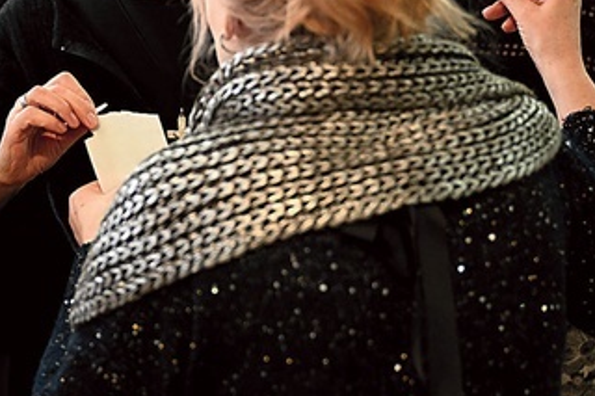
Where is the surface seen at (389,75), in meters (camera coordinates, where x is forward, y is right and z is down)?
(1.51, 0.09, -0.12)

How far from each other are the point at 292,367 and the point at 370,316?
0.09 meters

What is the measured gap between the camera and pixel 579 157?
5.68 feet

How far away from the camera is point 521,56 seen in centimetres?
232

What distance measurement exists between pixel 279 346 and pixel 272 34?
1.04 feet

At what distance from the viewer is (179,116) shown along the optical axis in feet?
7.03

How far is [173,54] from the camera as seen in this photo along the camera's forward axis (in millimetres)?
2173

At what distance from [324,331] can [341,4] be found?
315 mm

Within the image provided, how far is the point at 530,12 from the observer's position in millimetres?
2073

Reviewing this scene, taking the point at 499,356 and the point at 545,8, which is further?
the point at 545,8

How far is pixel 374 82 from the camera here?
4.94 ft

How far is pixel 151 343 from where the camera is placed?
1.47m

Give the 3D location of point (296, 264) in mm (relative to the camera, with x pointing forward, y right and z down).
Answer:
(1454, -1, 64)

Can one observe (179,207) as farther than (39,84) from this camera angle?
No

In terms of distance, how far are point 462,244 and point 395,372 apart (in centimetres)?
14

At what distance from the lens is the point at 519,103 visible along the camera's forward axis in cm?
164

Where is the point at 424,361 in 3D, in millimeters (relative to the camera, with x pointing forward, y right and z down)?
(1481, 121, 157)

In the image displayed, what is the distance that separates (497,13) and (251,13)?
743 millimetres

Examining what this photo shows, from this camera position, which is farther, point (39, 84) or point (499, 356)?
point (39, 84)

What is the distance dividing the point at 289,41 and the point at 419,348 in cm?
32

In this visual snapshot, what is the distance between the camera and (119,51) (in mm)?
2153
